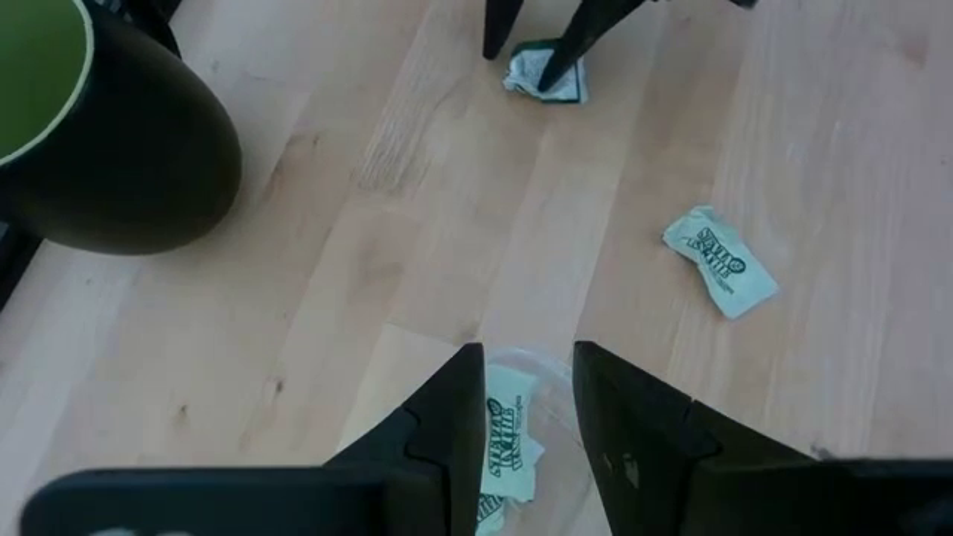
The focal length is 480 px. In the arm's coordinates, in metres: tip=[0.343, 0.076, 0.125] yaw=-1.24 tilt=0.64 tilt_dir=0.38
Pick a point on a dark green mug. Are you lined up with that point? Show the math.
Dark green mug: at (121, 154)
Where the gripper would land if lowered vertically: (513, 387)
Offset right in the image ~ -0.154 m
Offset up in the image ~ 0.086 m
Image right, in the arm's axes = (cos(yaw), sin(yaw)) = (cos(-1.24), sin(-1.24)) = (0.325, -0.946)
Image up, in the arm's axes = (-sin(yaw), cos(yaw)) = (0.946, 0.325)
Move = offset right * image right + offset up * image up = -0.154 * (0.325, -0.946) + 0.086 * (0.946, 0.325) = (0.031, 0.174) m
New position = tip + move = (0.343, 0.076) + (0.031, 0.174) = (0.374, 0.250) m
Distance to move = sqrt(0.031**2 + 0.174**2) = 0.177 m
Lined up (within 0.02 m)? 0.177 >= 0.02, so no
